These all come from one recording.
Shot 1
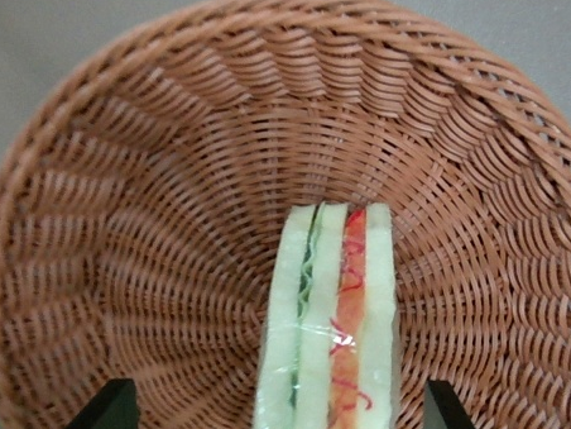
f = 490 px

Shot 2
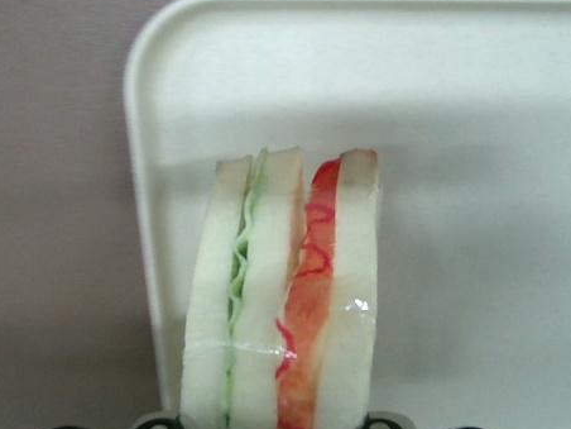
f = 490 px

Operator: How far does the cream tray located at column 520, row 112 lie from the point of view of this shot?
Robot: 7.0 in
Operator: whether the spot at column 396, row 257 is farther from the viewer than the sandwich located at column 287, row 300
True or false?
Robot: true
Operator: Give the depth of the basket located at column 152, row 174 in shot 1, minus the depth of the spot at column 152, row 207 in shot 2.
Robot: 2.6 in
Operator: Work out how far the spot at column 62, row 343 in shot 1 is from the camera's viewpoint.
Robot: 10.3 in
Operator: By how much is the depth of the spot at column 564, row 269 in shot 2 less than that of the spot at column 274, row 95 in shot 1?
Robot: 1.8 in
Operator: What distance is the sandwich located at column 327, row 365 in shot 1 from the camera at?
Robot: 7.2 in
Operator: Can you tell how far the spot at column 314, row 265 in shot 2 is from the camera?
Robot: 4.6 in
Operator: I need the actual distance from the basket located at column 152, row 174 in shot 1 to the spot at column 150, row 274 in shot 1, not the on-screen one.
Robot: 2.1 in
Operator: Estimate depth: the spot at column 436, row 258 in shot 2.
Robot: 7.6 in
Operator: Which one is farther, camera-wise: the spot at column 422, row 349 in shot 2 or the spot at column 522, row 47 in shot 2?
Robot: the spot at column 422, row 349 in shot 2
